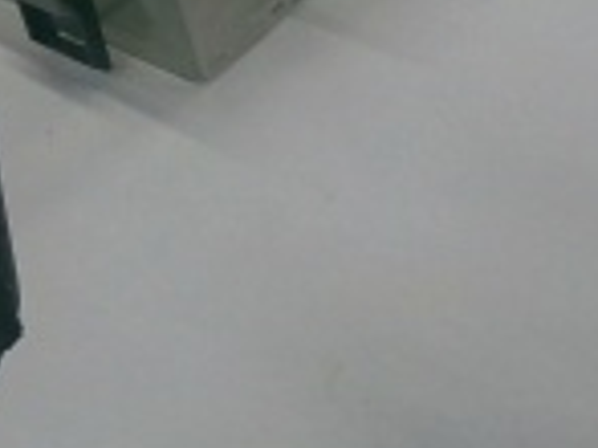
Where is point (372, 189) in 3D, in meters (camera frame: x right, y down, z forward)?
(0.016, -0.008, 0.191)

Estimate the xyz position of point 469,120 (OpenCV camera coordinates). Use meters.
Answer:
(0.039, -0.024, 0.199)

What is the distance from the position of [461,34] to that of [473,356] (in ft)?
0.301

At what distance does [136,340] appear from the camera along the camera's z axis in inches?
6.99

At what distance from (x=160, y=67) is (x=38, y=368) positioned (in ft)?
0.277

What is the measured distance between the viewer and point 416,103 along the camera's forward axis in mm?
205

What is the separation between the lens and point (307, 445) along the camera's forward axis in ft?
0.514

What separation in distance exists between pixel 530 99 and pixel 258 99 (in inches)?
2.57

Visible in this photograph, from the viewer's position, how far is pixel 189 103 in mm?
218

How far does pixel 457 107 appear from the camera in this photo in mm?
202

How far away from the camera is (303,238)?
0.186 meters

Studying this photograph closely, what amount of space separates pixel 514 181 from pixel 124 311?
85 millimetres

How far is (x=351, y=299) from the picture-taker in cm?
17.4

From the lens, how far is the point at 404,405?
0.158 meters

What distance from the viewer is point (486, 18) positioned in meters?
0.220

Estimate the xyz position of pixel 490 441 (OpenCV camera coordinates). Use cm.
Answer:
(3.3, 3.7, 15.1)
